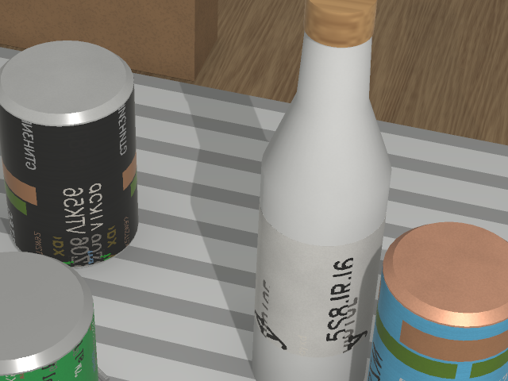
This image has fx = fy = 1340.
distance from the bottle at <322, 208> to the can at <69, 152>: 165 millimetres
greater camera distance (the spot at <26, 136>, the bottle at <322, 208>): the spot at <26, 136>
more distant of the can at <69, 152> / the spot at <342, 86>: the can at <69, 152>
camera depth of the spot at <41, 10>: 2252 millimetres
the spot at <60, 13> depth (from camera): 2245 millimetres
